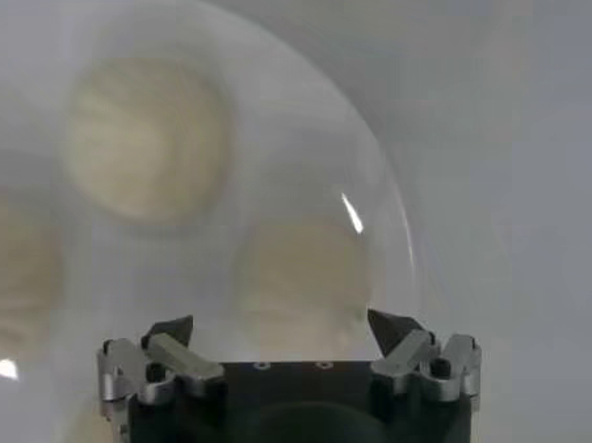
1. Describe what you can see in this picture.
The view looks down on several round, cream-coloured, bun-like items on a pale, shiny plate with a curved rim. The plate rests on a plain light grey surface, and the image is blurry. A dark gripper with two metal-jointed fingers is visible at the bottom edge.
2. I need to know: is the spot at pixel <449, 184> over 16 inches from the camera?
No.
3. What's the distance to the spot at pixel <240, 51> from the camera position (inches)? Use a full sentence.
From the viewpoint of this photo, the spot at pixel <240, 51> is 9.1 inches away.
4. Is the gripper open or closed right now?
The gripper is open, with its two fingers spread apart.
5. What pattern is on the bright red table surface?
The surface is pale grey, not red.
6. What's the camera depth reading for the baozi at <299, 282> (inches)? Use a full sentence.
In this image, the depth of the baozi at <299, 282> is roughly 10.2 inches.
